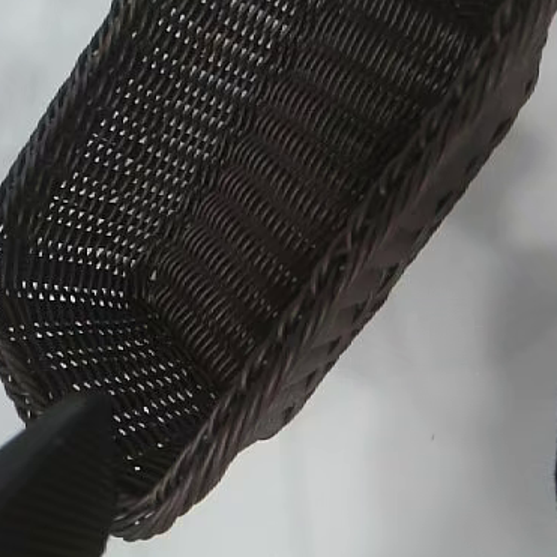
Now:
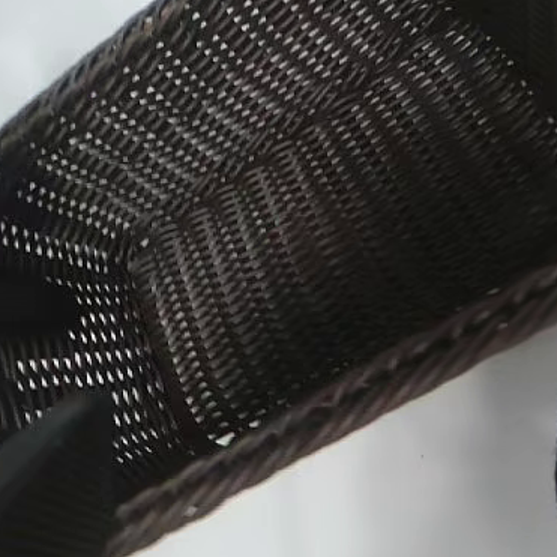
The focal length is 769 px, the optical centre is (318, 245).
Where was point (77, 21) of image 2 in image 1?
[87, 0]
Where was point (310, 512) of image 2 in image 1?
[320, 494]
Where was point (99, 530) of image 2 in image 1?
on the gripper
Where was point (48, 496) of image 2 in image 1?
on the gripper
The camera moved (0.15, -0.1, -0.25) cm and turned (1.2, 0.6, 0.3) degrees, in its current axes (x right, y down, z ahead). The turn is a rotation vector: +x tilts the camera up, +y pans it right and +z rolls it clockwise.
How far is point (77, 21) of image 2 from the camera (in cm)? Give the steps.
Same point in image 1: (87, 0)
Lens distortion: small
Corrected for the turn = (87, 0) rotated by (-1.2, -0.6, -0.3) degrees = (78, 18)
Parallax in y = 18 - 21 = -3 px, too small to triangulate
Estimated depth ≈ 46.0 cm
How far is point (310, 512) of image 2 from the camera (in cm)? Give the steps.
Same point in image 1: (320, 494)
Lens distortion: small
Corrected for the turn = (320, 494) rotated by (-1.2, -0.6, -0.3) degrees = (313, 512)
Parallax in x = 313 - 310 = 3 px, too small to triangulate
Estimated depth ≈ 30.6 cm
